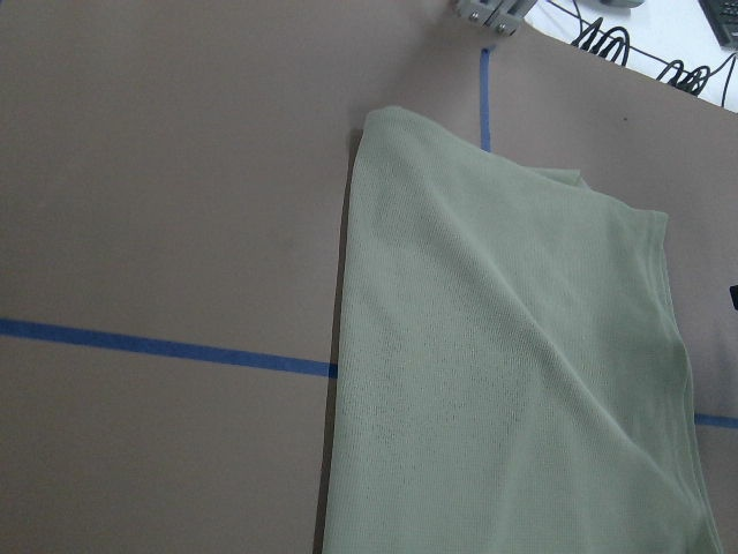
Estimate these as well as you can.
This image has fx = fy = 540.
The depth of the point at (579, 111) is 56.4 cm.
The z-distance from the camera to the point at (609, 143) is 56.7 cm.
A straight line from the point at (656, 185) to the point at (487, 304) would be 28.2 cm long.
With the point at (58, 380) set to zero depth, the point at (656, 185) sits at 26.7 cm.
Taking the point at (36, 435) as the reference, the point at (487, 304) is farther away by 14.1 cm.
Judging by eye, the point at (593, 361) is 46.5 cm from the camera.
A string stretched from the point at (609, 143) to the point at (58, 380) would measure 54.4 cm.
